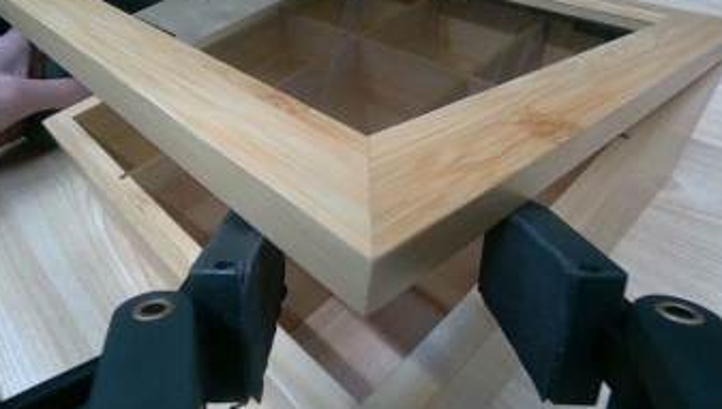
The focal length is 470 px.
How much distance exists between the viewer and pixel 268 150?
0.083m

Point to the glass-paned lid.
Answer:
(367,185)

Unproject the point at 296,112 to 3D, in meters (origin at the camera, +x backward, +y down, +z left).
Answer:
(-0.095, -0.019, 0.013)

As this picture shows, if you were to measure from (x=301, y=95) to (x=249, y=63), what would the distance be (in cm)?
6.2

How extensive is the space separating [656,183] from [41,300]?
1.058 ft

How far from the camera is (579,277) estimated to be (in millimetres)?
71

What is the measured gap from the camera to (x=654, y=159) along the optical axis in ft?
0.632

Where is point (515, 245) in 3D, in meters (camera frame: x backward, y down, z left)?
(-0.087, 0.007, -0.028)

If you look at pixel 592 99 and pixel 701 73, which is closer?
pixel 592 99

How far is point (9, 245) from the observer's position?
0.274 meters

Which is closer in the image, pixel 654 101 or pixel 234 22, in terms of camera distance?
pixel 654 101

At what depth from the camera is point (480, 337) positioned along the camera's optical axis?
10.6 centimetres

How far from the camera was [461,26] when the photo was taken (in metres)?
0.285

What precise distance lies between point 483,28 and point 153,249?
22.1 centimetres

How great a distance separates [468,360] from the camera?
102 mm

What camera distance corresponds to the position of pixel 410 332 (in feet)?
0.666

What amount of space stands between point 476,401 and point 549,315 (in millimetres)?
91

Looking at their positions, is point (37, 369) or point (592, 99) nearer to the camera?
point (592, 99)
